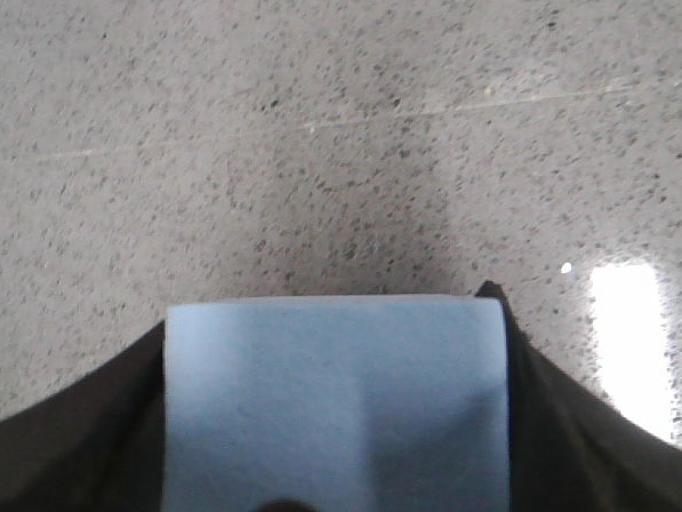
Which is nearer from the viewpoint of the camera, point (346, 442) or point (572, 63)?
point (346, 442)

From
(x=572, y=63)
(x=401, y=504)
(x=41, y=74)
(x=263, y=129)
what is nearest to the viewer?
(x=401, y=504)

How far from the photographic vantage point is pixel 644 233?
19.9 centimetres

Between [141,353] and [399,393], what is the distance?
4.4 centimetres

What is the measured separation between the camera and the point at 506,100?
21.9 cm

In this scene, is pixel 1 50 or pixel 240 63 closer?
pixel 240 63

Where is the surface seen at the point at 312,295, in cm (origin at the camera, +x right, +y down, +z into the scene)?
(-1.2, 1.6, 23.1)

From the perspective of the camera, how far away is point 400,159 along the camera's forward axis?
22.8 centimetres

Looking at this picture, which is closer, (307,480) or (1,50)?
(307,480)

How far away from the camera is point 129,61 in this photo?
0.273 meters

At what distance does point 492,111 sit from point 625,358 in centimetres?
10.3

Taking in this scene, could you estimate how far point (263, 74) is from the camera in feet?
0.824

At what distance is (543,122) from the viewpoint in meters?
0.214

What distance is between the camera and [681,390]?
0.190 m

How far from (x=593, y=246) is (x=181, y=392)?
0.534 feet

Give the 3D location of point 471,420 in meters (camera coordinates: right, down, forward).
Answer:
(0.021, 0.027, 0.093)

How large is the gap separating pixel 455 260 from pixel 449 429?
13.0cm

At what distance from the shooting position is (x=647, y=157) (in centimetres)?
20.2

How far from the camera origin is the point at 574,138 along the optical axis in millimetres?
210

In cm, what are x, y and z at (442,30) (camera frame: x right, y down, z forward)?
(4.2, -9.4, 23.0)

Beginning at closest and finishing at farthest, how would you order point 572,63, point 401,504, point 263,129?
point 401,504 → point 572,63 → point 263,129

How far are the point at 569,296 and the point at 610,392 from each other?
0.115 feet
